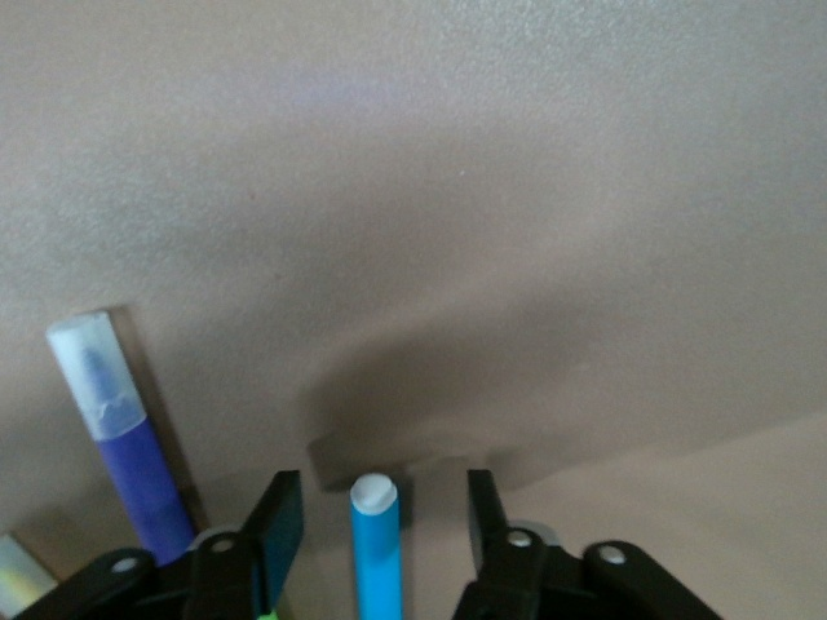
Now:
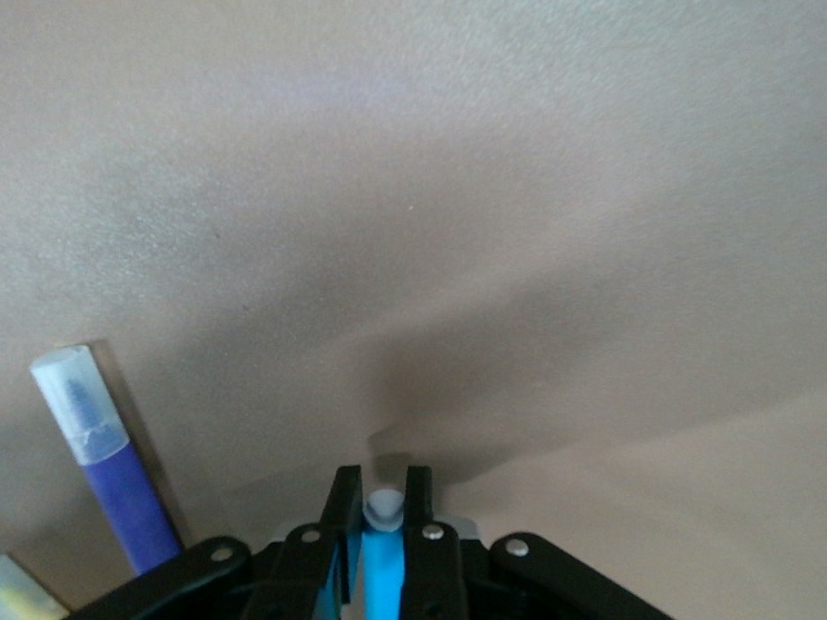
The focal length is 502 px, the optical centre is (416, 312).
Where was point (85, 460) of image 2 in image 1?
[100, 435]
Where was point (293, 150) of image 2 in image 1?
[341, 107]
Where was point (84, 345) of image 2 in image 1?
[103, 312]
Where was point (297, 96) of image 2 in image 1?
[349, 48]
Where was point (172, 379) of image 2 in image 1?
[195, 351]
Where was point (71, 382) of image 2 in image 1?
[89, 351]
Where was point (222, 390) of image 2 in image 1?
[248, 365]
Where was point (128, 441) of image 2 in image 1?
[145, 416]
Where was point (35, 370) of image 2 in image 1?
[51, 335]
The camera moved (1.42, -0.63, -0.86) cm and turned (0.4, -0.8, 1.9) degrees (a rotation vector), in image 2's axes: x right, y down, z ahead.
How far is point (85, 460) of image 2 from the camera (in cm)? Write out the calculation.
Match in image 1: (100, 435)
Lens distortion: small
With the camera's turn undone = (100, 435) rotated by (-0.4, 0.8, -1.9) degrees = (113, 448)
Shift in x = 113 − 85 = 28 px
Pixels from centre = 113 − 416 = -303 px
Depth = (focal length × move right − pixels from centre × move ahead) / shift = (502 × 1.42 − (-303) × (-0.86)) / 28 = (712.84 − 260.58) / 28 = 452.26 / 28 = 16.2 cm
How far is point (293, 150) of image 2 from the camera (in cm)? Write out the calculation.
Match in image 1: (341, 107)
Lens distortion: small
With the camera's turn undone = (341, 107) rotated by (-0.4, 0.8, -1.9) degrees = (342, 114)
Shift in x = 342 − 293 = 49 px
Pixels from centre = 342 − 416 = -74 px
Depth = (focal length × move right − pixels from centre × move ahead) / shift = (502 × 1.42 − (-74) × (-0.86)) / 49 = (712.84 − 63.64) / 49 = 649.2 / 49 = 13.2 cm
